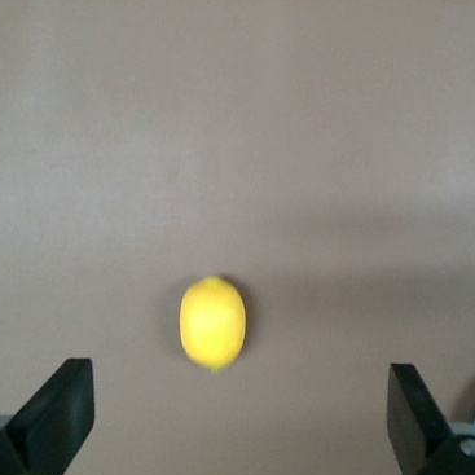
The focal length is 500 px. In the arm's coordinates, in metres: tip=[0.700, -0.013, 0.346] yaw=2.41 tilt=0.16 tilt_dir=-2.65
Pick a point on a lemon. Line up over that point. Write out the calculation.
Lemon: pixel (212, 312)
Where the gripper would land: (246, 279)
Error right in the picture ≈ -0.030 m
Error up in the picture ≈ -0.025 m
Picture right, in the arm's axes = (cos(yaw), sin(yaw)) = (cos(2.41), sin(2.41)) = (-0.744, 0.668)
Picture up, in the arm's axes = (-sin(yaw), cos(yaw)) = (-0.668, -0.744)
Move = error right * picture right + error up * picture up = -0.030 * (-0.744, 0.668) + (-0.025) * (-0.668, -0.744) = (0.039, -0.001) m
Goal = tip + move = (0.700, -0.013) + (0.039, -0.001) = (0.739, -0.014) m
Length of the move = sqrt(0.039^2 + (-0.001)^2) = 0.039 m
Lined up before moving (within 0.02 m)? 0.039 >= 0.02, so no
